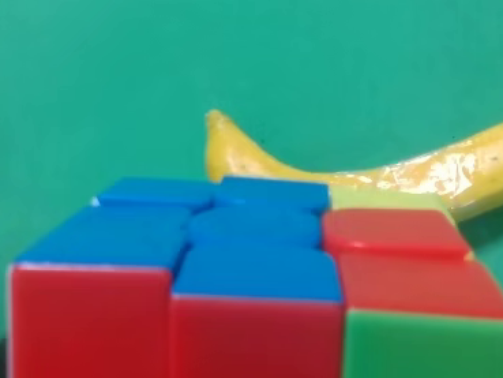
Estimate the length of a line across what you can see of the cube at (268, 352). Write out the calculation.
Actual span ≈ 1.8 cm
Edge pixels: (171, 348), (340, 356)
Apparent span = √((340 − 171)² + (356 − 348)²) = 169 px
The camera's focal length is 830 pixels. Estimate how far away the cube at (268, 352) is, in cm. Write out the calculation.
Depth = focal length × actual span ÷ apparent span = 830 × 1.8 ÷ 169 = 8.8 cm
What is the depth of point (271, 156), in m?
0.39
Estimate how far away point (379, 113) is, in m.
0.37
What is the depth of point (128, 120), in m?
0.41
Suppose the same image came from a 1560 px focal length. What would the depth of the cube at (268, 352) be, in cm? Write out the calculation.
Depth = focal length × actual span ÷ apparent span = 1560 × 1.8 ÷ 169 = 16.6 cm
